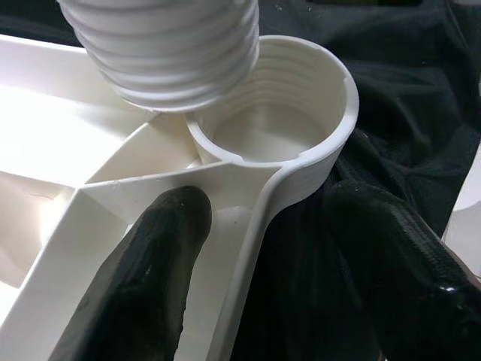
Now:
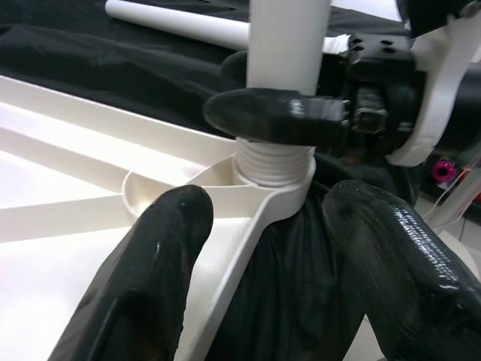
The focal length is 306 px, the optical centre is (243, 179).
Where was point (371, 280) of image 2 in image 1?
on the gripper
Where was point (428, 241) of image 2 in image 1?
on the gripper
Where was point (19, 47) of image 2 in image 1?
out of view
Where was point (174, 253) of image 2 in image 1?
on the gripper
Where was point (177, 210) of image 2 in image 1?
on the gripper
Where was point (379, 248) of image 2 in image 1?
on the gripper
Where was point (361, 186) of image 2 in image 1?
on the gripper
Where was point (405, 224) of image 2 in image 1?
on the gripper
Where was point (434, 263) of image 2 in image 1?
on the gripper
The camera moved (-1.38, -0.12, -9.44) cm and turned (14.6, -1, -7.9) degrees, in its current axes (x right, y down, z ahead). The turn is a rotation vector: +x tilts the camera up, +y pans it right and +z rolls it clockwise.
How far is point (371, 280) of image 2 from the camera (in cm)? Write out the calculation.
Same point in image 1: it moves with the camera, so can't triangulate
Estimated depth ≈ 7.2 cm
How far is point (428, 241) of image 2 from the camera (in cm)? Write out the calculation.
Same point in image 1: it moves with the camera, so can't triangulate
Estimated depth ≈ 6.3 cm
